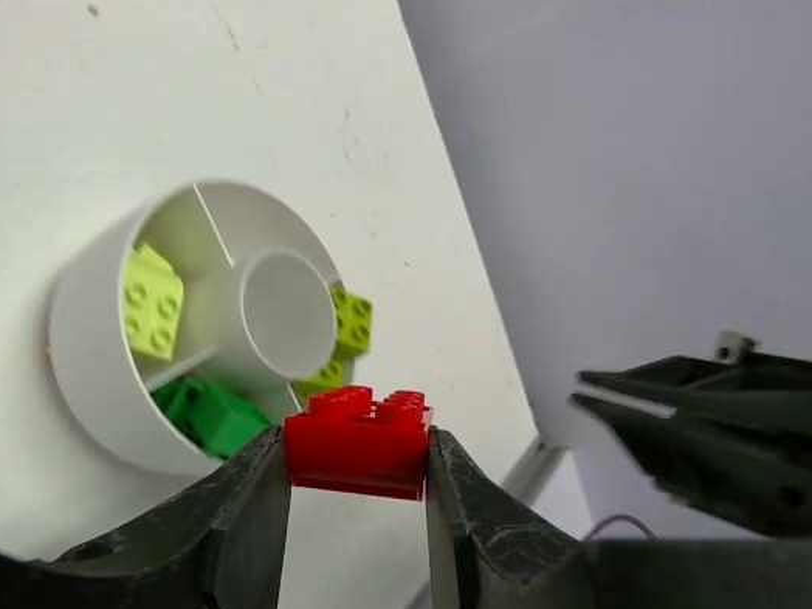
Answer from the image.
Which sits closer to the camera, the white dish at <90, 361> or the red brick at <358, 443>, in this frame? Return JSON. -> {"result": "red brick"}
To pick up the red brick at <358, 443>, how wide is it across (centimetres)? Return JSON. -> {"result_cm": 3.2}
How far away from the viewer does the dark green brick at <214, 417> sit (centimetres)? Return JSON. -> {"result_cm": 26.9}
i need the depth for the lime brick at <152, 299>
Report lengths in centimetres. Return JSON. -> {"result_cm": 28.0}
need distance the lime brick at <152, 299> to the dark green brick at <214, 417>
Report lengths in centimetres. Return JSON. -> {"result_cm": 6.3}
